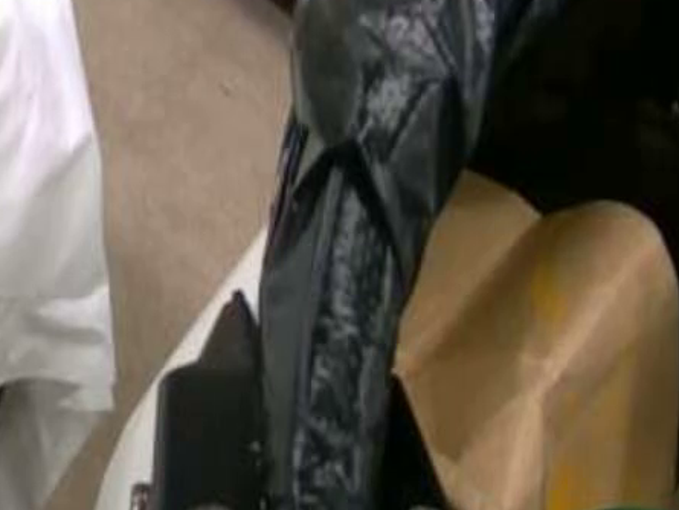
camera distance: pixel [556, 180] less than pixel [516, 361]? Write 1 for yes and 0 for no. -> 0
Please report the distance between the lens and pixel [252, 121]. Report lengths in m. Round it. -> 1.50m.
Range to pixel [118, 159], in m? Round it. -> 1.16m.
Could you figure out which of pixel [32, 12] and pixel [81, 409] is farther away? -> Pixel [81, 409].
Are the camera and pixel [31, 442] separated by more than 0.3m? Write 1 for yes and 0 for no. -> 1
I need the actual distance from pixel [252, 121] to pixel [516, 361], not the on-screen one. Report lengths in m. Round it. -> 1.36m.
